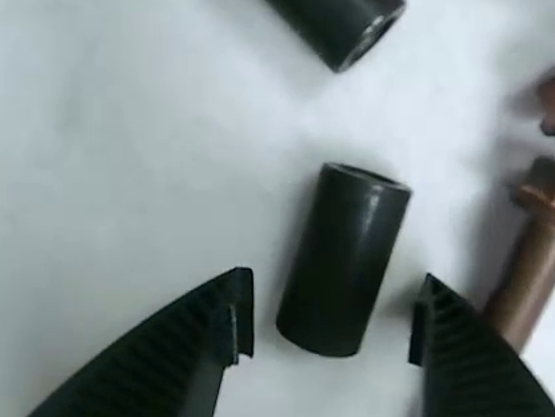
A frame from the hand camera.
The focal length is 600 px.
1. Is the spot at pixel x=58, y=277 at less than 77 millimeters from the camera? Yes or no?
no
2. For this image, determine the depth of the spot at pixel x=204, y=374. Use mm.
107 millimeters
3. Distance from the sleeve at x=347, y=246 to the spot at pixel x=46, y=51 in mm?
79 millimeters
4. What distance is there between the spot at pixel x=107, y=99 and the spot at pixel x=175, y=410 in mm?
71 millimeters
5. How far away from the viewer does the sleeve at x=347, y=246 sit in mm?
117 millimeters
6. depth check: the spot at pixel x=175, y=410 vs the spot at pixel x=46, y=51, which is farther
the spot at pixel x=46, y=51
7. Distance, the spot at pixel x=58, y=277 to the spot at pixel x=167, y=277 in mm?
27 millimeters
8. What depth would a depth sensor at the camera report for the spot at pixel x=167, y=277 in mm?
134 millimeters
